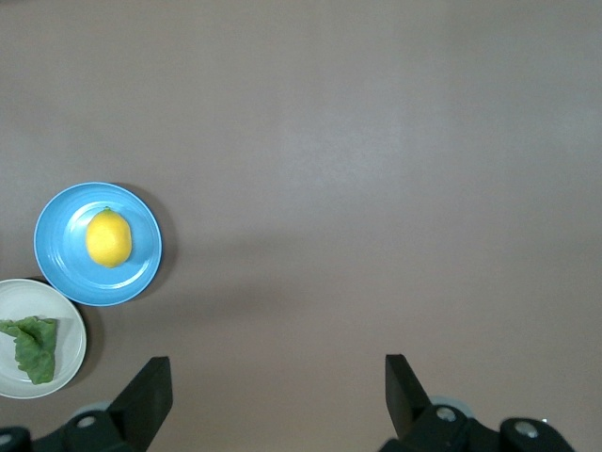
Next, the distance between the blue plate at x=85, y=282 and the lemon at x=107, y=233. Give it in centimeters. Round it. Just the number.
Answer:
12
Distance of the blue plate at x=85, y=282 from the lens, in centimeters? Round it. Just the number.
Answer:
59
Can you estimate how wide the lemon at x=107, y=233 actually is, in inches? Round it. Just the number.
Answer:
3
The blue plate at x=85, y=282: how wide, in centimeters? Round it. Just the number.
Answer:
20
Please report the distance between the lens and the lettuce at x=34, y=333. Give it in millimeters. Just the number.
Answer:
587
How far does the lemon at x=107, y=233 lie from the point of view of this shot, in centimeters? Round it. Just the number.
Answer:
53
